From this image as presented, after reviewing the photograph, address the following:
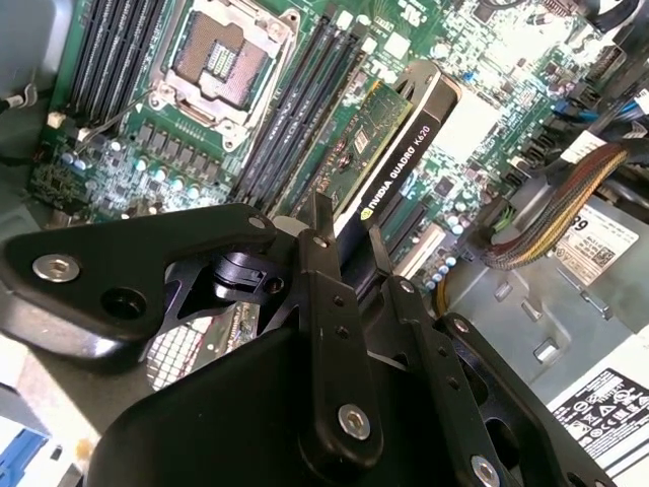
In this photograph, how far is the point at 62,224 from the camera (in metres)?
0.291

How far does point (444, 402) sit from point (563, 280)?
0.204 m

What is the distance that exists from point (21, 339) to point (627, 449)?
29.1 cm

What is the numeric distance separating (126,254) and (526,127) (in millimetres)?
292

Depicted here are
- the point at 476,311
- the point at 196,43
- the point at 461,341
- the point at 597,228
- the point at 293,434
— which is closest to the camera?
the point at 293,434

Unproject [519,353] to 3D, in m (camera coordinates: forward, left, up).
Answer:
(0.242, -0.119, -0.067)

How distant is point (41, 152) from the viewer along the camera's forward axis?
290mm

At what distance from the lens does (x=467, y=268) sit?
1.056 ft

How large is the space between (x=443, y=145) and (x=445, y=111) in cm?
16.6

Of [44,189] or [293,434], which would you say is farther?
[44,189]

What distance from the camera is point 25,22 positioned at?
22.5cm

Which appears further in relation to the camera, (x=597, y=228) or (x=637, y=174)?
(x=637, y=174)

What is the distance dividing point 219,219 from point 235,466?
0.062m

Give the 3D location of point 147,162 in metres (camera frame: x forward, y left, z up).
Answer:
(0.292, 0.129, 0.058)

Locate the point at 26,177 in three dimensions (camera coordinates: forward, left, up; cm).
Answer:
(29.3, 21.9, 4.8)

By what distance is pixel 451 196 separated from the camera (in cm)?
30.8

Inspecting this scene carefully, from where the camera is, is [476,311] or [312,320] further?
[476,311]

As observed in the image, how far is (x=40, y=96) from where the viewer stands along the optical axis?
268 millimetres

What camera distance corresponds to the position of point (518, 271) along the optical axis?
0.274m

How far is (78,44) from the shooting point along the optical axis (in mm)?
259

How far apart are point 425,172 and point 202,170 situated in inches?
6.53

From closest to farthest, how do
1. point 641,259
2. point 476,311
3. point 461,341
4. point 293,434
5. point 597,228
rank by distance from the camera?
point 293,434, point 461,341, point 641,259, point 597,228, point 476,311

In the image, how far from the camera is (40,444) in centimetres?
32.6
